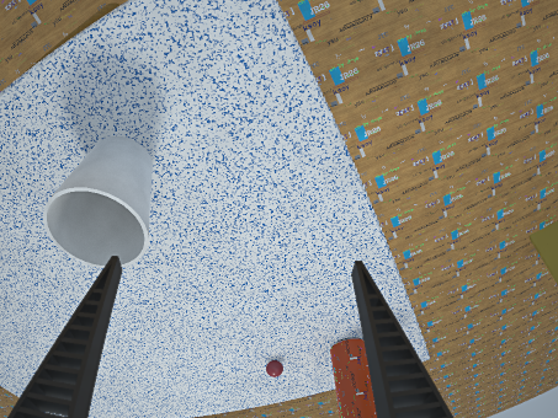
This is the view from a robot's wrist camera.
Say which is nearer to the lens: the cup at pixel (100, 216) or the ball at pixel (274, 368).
cup
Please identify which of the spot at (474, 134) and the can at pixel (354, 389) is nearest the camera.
can at pixel (354, 389)
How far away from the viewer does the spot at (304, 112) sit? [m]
0.317
